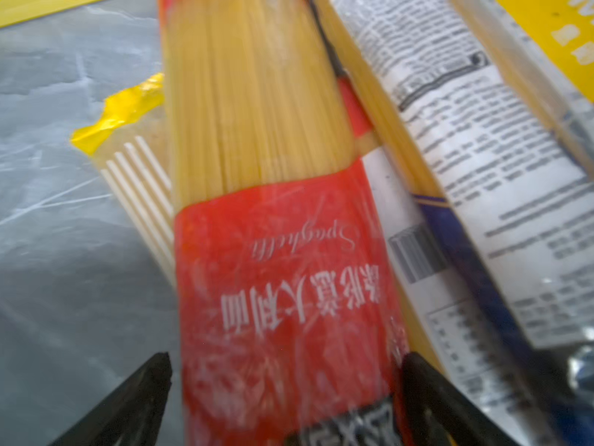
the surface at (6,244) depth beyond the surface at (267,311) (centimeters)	6.0
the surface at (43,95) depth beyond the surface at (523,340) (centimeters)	7.3
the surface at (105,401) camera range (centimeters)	6.1
